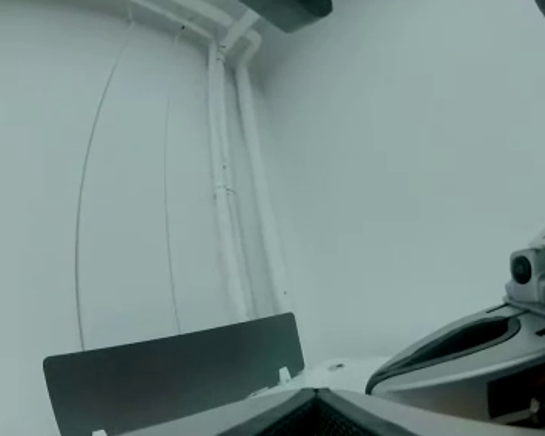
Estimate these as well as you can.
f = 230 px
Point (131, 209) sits 0.820 m from the camera.
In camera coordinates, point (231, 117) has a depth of 1.364 m.
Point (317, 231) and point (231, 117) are 0.827 m apart.
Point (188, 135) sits 1.133 m from the camera.
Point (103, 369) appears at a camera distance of 0.449 m.
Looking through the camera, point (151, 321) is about 0.684 m away.
